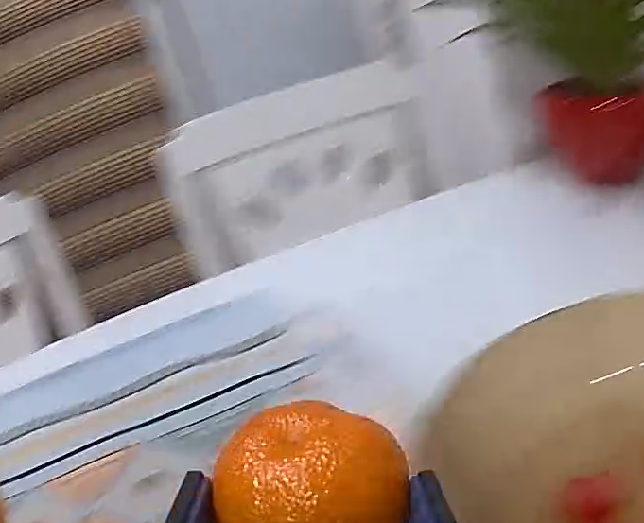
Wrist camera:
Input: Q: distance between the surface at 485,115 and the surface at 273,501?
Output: about 0.750 m
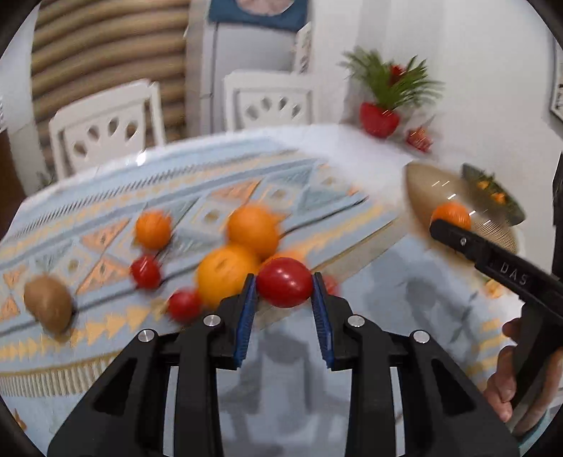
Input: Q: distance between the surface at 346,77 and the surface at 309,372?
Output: about 0.859 m
